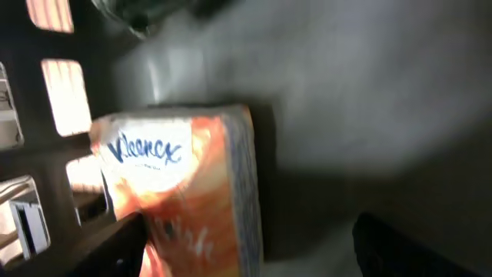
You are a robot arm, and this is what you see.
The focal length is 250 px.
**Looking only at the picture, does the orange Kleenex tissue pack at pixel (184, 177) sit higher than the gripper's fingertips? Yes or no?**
yes

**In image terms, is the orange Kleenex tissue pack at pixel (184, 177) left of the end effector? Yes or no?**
yes

